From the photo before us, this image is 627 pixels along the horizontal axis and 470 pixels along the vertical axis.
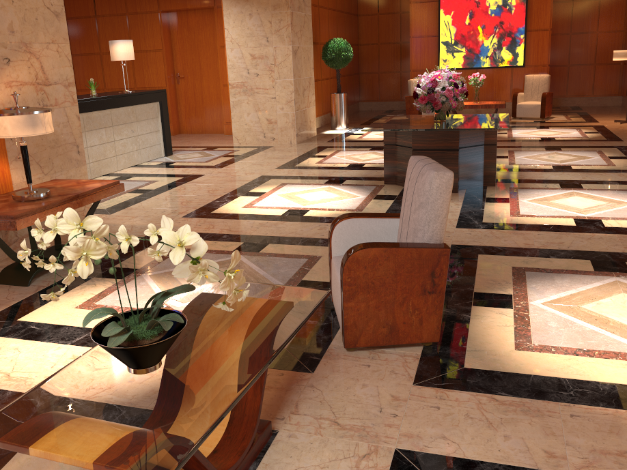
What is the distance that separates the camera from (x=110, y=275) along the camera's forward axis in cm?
466

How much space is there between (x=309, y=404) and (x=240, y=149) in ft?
28.1

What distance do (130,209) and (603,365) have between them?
5.21 metres

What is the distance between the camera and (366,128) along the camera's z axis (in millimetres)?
6890

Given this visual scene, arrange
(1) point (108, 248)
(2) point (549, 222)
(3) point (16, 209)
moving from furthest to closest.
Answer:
(2) point (549, 222), (3) point (16, 209), (1) point (108, 248)

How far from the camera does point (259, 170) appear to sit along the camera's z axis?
8.84 metres

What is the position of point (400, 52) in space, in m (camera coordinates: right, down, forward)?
(2.46, -5.15, 16.99)

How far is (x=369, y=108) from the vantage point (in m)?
17.7

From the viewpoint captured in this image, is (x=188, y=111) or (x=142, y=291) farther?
(x=188, y=111)

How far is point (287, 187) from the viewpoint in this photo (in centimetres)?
757

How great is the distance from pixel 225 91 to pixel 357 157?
4.57m

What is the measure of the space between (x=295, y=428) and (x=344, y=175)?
5.76m

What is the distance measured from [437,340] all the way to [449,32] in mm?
12587

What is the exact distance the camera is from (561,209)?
19.7 ft

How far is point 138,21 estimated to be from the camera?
42.6 feet

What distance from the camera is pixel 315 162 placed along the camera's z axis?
9253mm

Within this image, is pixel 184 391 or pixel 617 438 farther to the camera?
pixel 617 438

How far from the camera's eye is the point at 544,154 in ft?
29.8

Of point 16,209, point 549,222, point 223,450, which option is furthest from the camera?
point 549,222

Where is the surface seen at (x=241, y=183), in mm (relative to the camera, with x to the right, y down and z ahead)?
(-950, -685, 7953)

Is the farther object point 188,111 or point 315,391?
point 188,111

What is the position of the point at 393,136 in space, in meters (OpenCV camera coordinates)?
(0.96, -1.20, 7.28)

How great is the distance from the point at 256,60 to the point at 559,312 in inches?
342
